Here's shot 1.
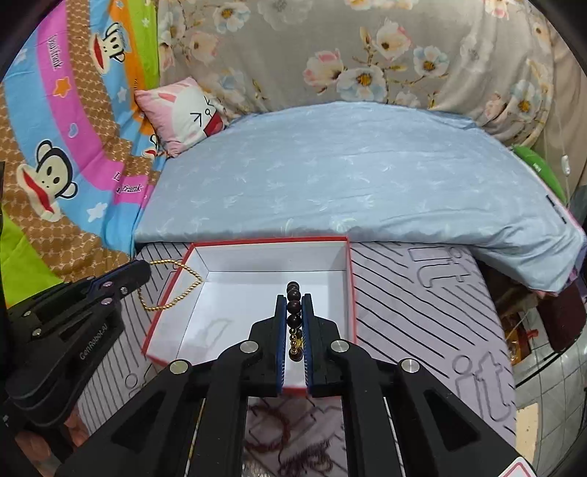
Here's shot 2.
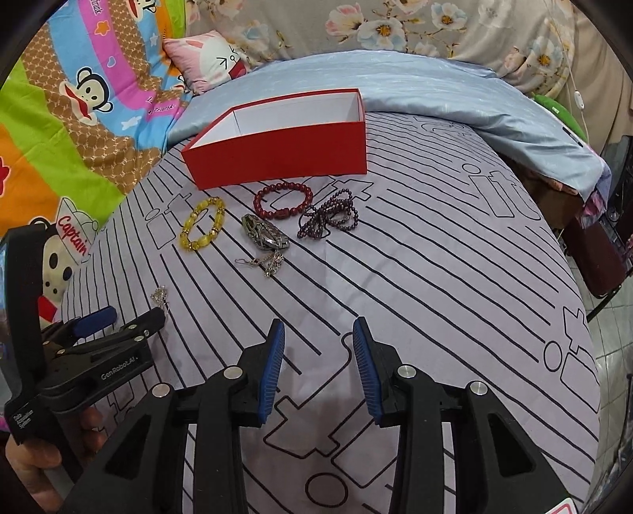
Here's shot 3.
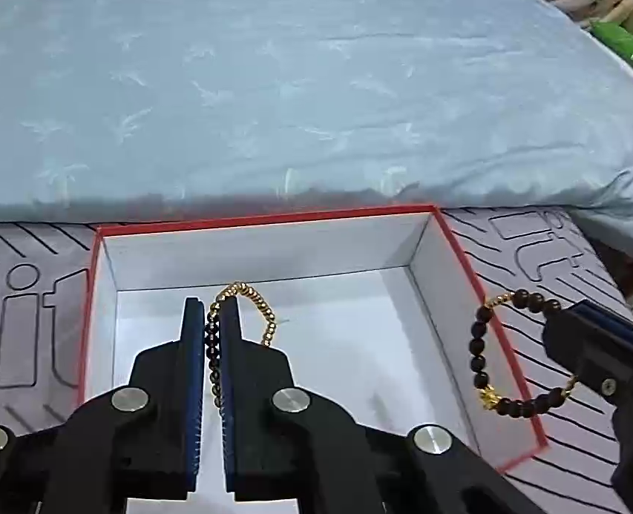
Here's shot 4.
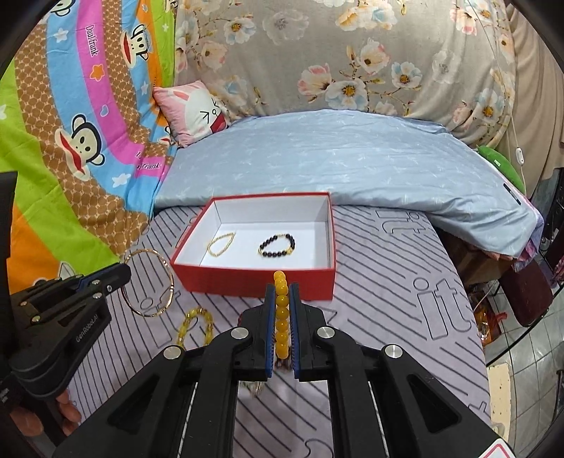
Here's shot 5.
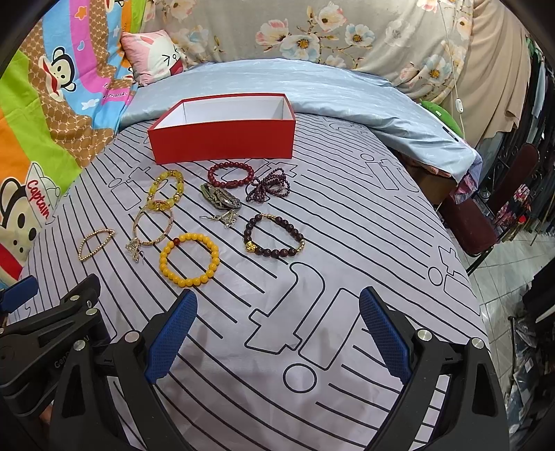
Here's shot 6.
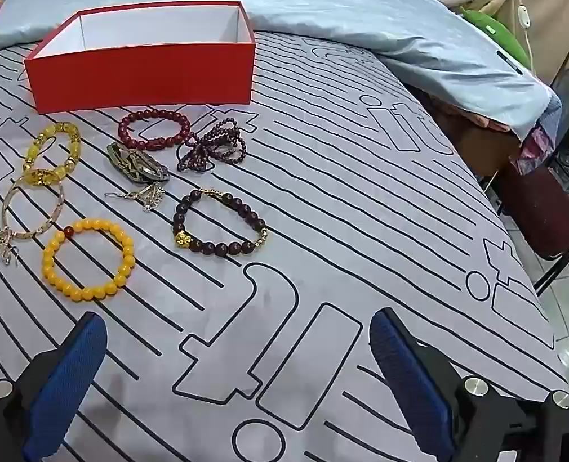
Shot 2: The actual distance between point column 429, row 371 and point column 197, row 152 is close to 0.320 meters.
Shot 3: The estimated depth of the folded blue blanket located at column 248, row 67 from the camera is 0.457 meters.
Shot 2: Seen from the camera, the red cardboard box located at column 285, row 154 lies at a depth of 0.250 meters.
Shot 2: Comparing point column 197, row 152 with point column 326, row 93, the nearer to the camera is point column 197, row 152.
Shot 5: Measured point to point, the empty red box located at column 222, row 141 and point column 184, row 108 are 0.212 meters apart.
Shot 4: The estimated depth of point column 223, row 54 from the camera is 0.791 meters.
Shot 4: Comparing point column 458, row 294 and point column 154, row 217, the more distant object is point column 154, row 217.
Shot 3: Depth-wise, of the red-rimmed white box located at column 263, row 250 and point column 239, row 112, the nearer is the red-rimmed white box located at column 263, row 250.
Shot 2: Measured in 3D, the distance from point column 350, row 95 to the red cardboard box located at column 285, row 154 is 0.194 meters.
